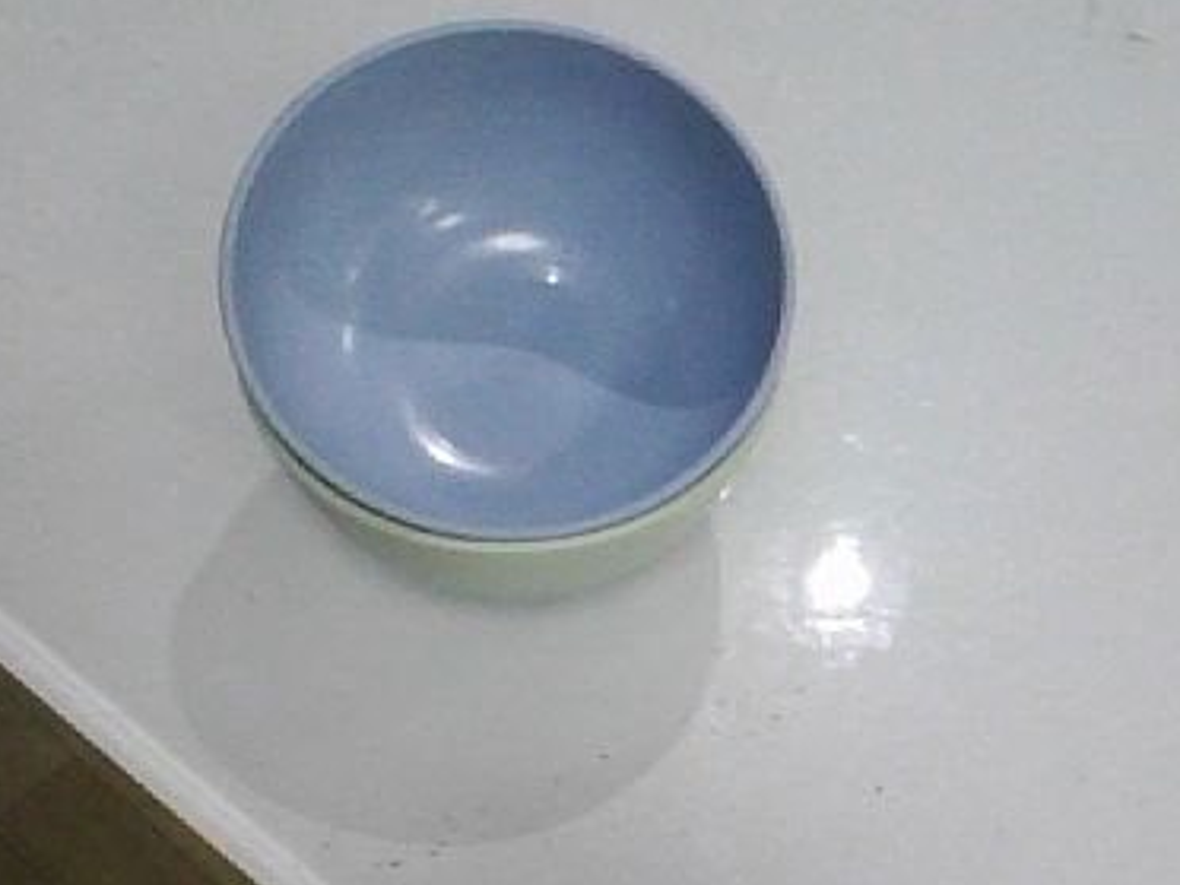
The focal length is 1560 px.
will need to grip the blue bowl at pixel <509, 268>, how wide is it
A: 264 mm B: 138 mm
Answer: B
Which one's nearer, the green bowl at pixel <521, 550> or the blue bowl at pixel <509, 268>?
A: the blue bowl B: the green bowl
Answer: B
